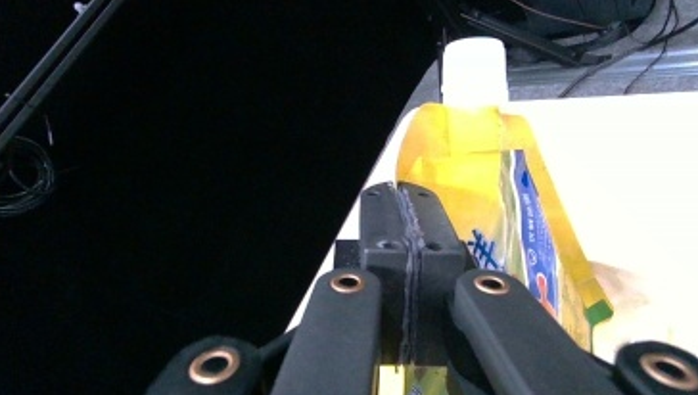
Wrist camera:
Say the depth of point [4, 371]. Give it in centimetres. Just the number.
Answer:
79.5
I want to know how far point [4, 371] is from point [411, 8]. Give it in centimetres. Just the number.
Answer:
136.6
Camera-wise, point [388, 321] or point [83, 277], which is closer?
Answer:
point [388, 321]
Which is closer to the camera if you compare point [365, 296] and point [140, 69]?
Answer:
point [365, 296]
